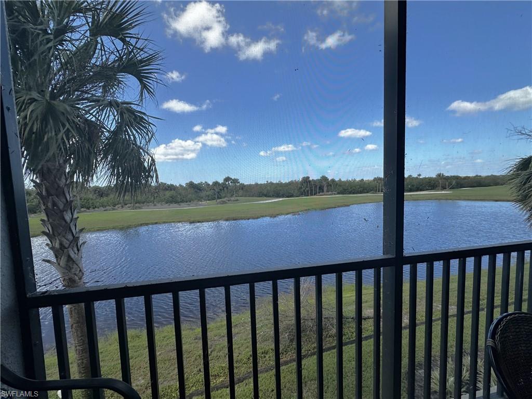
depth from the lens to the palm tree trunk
Estimated at 12.5 ft.
